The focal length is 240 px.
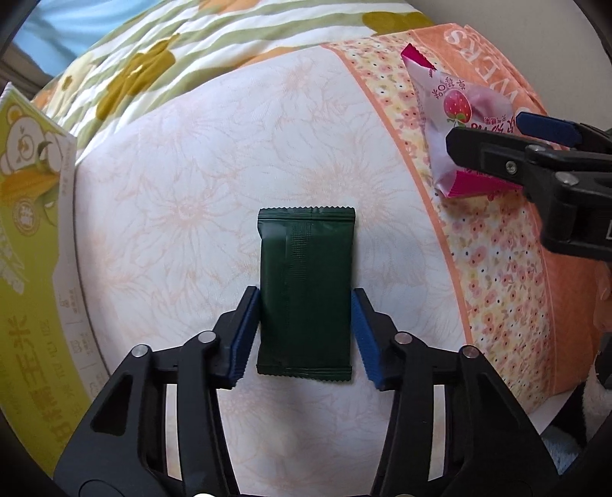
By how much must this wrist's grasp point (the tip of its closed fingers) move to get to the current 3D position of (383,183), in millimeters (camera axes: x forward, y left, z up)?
(3, -46, 66)

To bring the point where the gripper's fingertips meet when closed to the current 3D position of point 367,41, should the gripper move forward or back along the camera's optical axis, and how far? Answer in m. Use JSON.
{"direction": "forward", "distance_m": 0.031}

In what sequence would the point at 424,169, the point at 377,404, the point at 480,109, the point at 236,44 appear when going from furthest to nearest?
the point at 236,44, the point at 424,169, the point at 377,404, the point at 480,109

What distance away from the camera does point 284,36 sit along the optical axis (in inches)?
14.64

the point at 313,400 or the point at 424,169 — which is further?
the point at 424,169

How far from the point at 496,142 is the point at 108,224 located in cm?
22.4

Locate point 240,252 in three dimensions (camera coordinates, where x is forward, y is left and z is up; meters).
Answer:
(0.126, 0.036, -0.009)

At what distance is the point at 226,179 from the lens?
0.433 feet

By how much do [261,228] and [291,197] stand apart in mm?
26

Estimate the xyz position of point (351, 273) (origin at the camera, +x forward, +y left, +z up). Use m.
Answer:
(0.120, -0.023, -0.019)

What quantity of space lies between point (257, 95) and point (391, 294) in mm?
157

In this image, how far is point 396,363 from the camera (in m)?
0.065

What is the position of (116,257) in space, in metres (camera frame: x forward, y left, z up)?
(0.123, 0.130, -0.015)

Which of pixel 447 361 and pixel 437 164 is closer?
pixel 447 361

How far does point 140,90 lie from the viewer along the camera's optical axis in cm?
34.9

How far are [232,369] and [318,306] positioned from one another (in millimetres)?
58

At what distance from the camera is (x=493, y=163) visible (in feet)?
0.207

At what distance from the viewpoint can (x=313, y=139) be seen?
138 mm

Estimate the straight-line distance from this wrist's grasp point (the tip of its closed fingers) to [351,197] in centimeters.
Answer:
6.2

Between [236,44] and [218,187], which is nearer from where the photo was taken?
[218,187]

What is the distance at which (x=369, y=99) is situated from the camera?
0.144 m

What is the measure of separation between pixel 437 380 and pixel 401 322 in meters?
0.061

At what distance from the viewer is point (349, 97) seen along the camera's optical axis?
0.144m

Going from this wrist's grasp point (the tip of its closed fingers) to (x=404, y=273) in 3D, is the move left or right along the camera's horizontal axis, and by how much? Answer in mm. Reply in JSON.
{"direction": "right", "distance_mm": 57}

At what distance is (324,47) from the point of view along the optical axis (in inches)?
6.24

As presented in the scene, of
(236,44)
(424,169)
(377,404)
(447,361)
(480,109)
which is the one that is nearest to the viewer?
(447,361)

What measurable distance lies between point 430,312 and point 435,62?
22.2 cm
